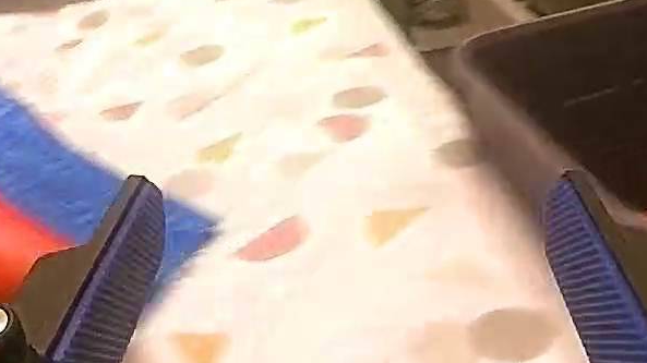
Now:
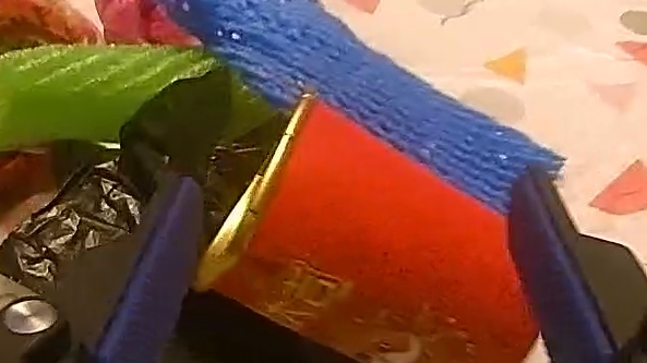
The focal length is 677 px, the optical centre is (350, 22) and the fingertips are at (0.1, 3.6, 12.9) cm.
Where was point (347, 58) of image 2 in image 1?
[46, 157]
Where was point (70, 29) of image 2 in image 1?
out of view
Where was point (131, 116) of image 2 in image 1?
out of view
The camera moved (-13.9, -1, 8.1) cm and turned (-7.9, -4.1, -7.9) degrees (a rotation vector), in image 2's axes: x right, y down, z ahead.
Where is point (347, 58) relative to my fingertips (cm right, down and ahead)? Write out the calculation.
Same point in image 1: (46, 157)
Lens distortion: too large to triangulate
Depth ~ 26.0 cm
Right of the camera = (x - centre x) * depth / focal length = (347 - 350) * 26.0 / 677 = -0.1 cm
Down from the camera = (y - centre y) * depth / focal length = (58 - 22) * 26.0 / 677 = 1.4 cm
From the fingertips = (right, down, depth) - fingertips = (-0.1, 1.4, 26.0) - (0.1, 3.6, 12.9) = (-0.2, -2.2, 13.1) cm
Between the fingers? no
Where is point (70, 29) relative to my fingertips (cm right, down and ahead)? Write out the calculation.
Same point in image 1: out of view, so can't triangulate
Depth ~ 25.4 cm
Right of the camera ~ -11.2 cm
Down from the camera ~ 0.3 cm
From the fingertips = (right, down, depth) - fingertips = (-11.2, 0.3, 25.4) - (0.1, 3.6, 12.9) = (-11.3, -3.3, 12.5) cm
Between the fingers? no
